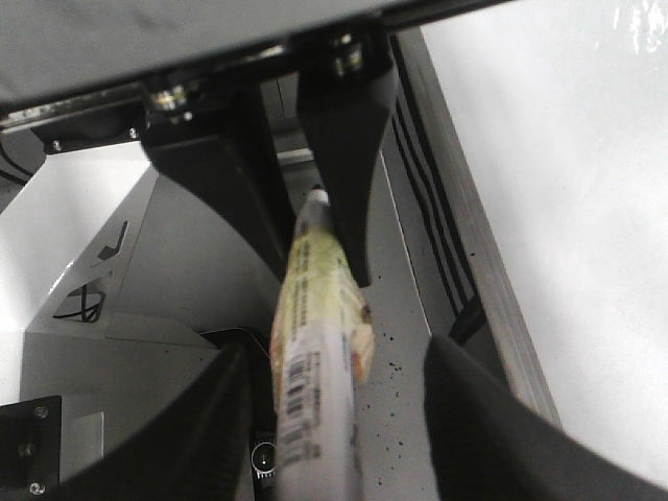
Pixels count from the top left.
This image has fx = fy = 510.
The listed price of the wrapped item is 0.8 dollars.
- Camera-to-point at (557, 419) range?
- 26.3 cm
- Between the point @ (314, 303) and the point @ (563, 208), which is nearer the lens?
- the point @ (314, 303)
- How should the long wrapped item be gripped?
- Gently, by its sides, without crushing it.
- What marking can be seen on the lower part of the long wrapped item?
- It has a blurry barcode-like pattern of dark marks on a pale background.
- In the actual world, the point at (243, 377) is how far from the point @ (314, 303)?
- 2.6 cm
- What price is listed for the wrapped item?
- The wrapped item is listed at 0.8 dollars.
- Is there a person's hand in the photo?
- No, there isn't.
- depth from camera for the point at (12, 206)
- 46.4 cm
